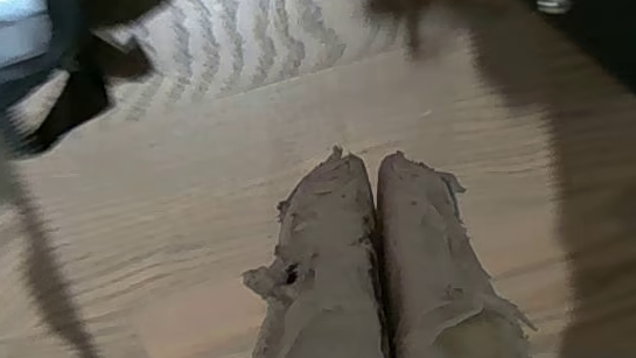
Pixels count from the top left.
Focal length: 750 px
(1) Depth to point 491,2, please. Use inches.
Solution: The camera is 18.7 inches from point 491,2.
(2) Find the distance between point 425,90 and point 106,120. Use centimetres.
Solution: 21.1 centimetres or so.
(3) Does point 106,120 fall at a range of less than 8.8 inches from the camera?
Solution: No
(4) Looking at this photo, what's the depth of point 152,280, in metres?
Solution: About 0.547 metres.
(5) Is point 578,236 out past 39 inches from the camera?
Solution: No
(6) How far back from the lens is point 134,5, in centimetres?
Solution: That's 47.4 centimetres.
